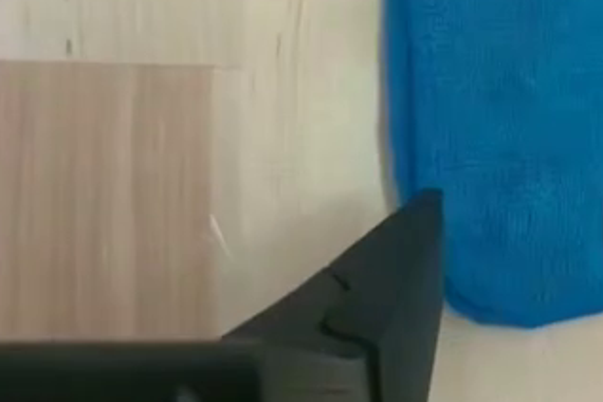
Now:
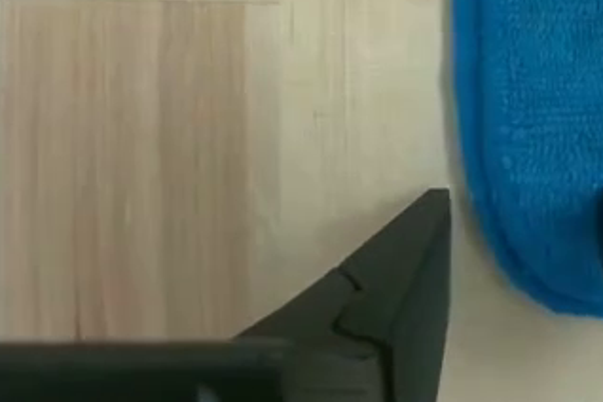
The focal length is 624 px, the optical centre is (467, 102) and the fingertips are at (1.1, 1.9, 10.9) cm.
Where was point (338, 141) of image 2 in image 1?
[290, 184]
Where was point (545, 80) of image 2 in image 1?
[464, 129]
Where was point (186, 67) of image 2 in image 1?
[158, 122]
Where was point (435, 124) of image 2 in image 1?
[373, 168]
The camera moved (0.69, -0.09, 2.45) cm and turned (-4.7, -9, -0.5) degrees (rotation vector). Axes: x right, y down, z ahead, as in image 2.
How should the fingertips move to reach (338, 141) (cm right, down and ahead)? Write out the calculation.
Same point in image 1: (290, 184)
Lens distortion: small
Corrected for the turn = (290, 184) rotated by (4.7, 9, 0.5) degrees = (393, 129)
Parallax in x = 393 − 338 = 55 px
Pixels from centre = 393 − 467 = -74 px
Depth = (focal length × move right − pixels from centre × move ahead) ÷ parallax = (624 × 0.69 − (-74) × 2.45) ÷ 55 = (430.56 − (-181.3)) ÷ 55 = 611.86 ÷ 55 = 11.1 cm
Right of the camera = (x − centre x) × depth ÷ focal length = (338 − 467) × 11.1 ÷ 624 = -2.3 cm
Down from the camera = (y − centre y) × depth ÷ focal length = (141 − 102) × 11.1 ÷ 624 = 0.7 cm
From the fingertips = (right, down, depth) − fingertips = (-2.3, 0.7, 11.1) − (1.1, 1.9, 10.9) = (-3.4, -1.2, 0.2) cm
If I closed now, would that point be between the fingertips? maybe
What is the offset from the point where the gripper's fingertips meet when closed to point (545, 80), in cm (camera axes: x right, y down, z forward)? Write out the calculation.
Same point in image 1: (464, 129)
Lens distortion: small
Corrected for the turn = (464, 129) rotated by (4.7, 9, 0.5) degrees = (563, 78)
Parallax in x = 563 − 545 = 18 px
Pixels from centre = 563 − 467 = 96 px
Depth = (focal length × move right − pixels from centre × move ahead) ÷ parallax = (624 × 0.69 − 96 × 2.45) ÷ 18 = (430.56 − 235.2) ÷ 18 = 195.36 ÷ 18 = 10.9 cm
Right of the camera = (x − centre x) × depth ÷ focal length = (545 − 467) × 10.9 ÷ 624 = 1.4 cm
Down from the camera = (y − centre y) × depth ÷ focal length = (80 − 102) × 10.9 ÷ 624 = -0.4 cm
From the fingertips = (right, down, depth) − fingertips = (1.4, -0.4, 10.9) − (1.1, 1.9, 10.9) = (0.3, -2.3, 0.0) cm
If I closed now, would that point be between the fingertips? no
